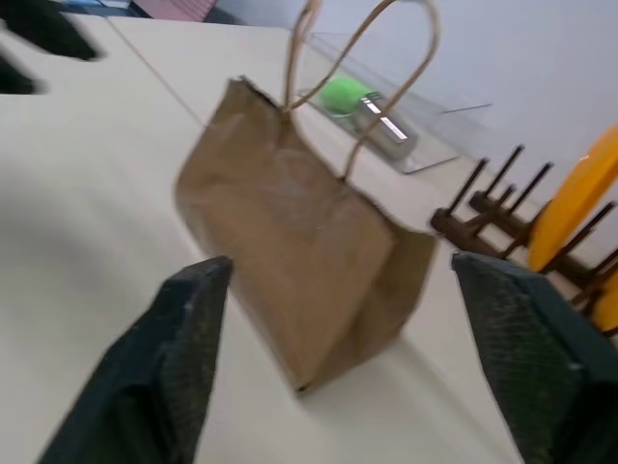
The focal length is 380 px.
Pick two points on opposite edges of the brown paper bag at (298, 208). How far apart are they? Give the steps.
True span ≈ 21.2 cm
Opposite edges: (235, 81), (372, 355)
Apparent span = √((372 − 235)² + (355 − 81)²) = 306 px
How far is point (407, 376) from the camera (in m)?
0.28
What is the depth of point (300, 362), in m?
0.23
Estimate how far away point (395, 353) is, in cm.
28.9
